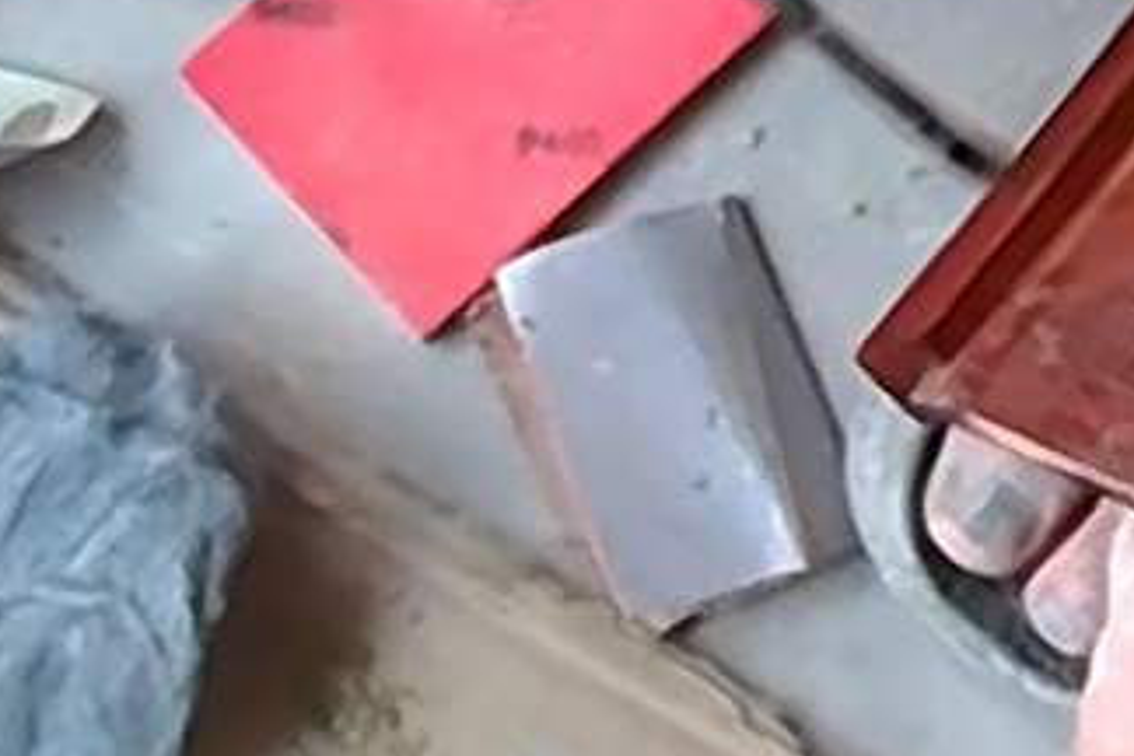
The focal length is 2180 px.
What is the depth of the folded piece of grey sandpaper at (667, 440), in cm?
41.8
